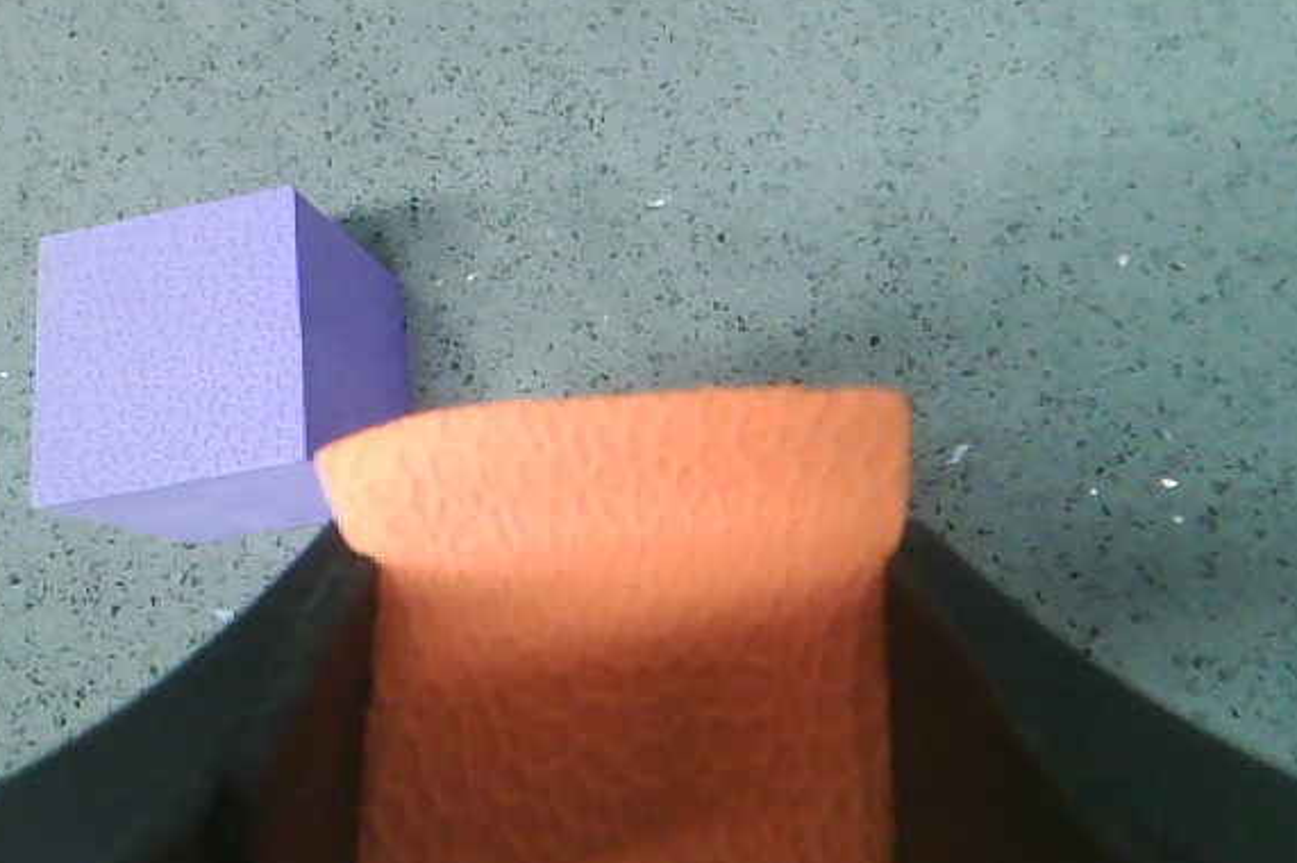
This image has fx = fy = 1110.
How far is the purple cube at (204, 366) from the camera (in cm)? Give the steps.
Actual span: about 8.1 cm
Opposite edges: (37, 378), (404, 352)
Span in pixels = sqrt((404 - 37)^2 + (378 - 352)^2) = 368 px
Depth = focal length * actual span / span in pixels = 1110 * 8.1 / 368 = 24.4 cm
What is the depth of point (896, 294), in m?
0.265
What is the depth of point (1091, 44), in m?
0.274
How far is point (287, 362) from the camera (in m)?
0.225
